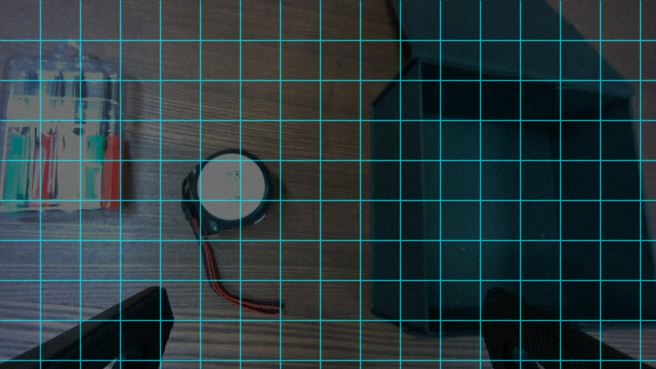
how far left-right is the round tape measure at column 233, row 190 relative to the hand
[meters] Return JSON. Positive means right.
{"right_m": -0.06}
